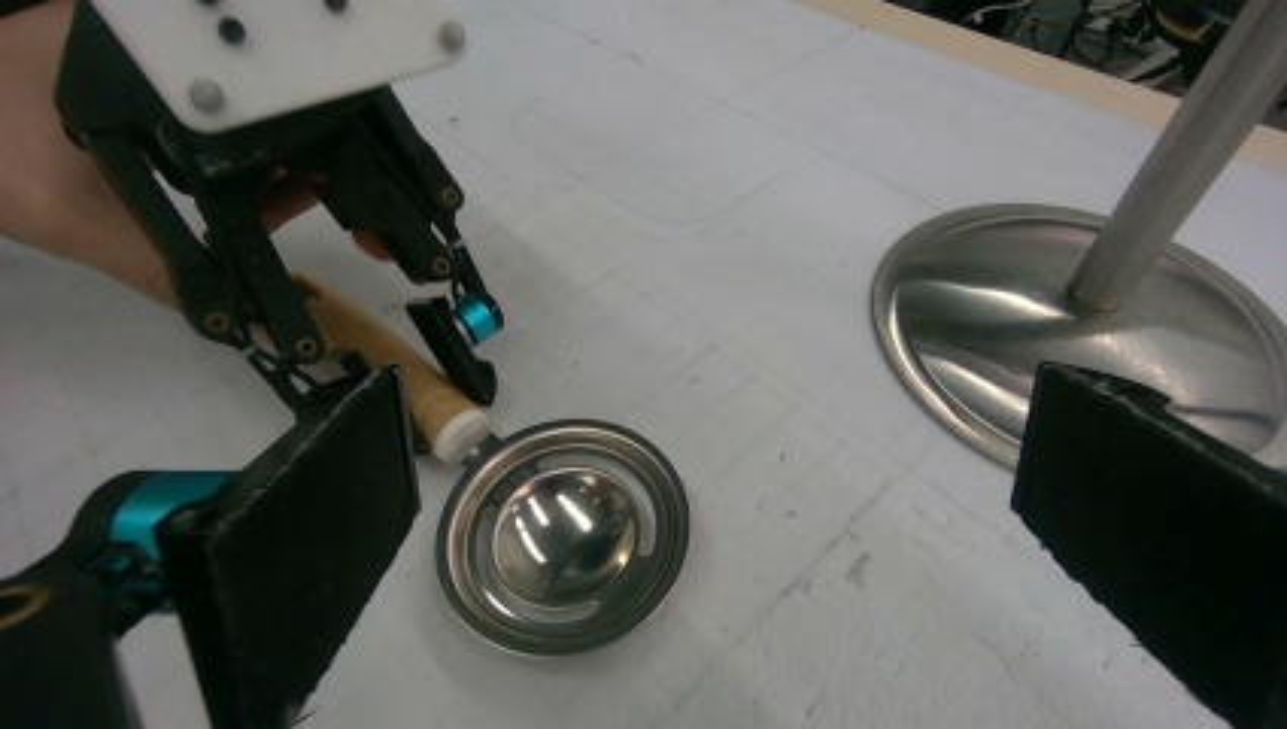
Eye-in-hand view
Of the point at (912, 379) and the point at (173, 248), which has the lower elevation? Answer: The point at (912, 379)
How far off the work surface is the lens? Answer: About 187 mm
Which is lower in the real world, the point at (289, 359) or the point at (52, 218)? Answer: The point at (289, 359)
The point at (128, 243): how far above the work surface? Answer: About 82 mm
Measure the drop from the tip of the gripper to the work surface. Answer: About 96 mm
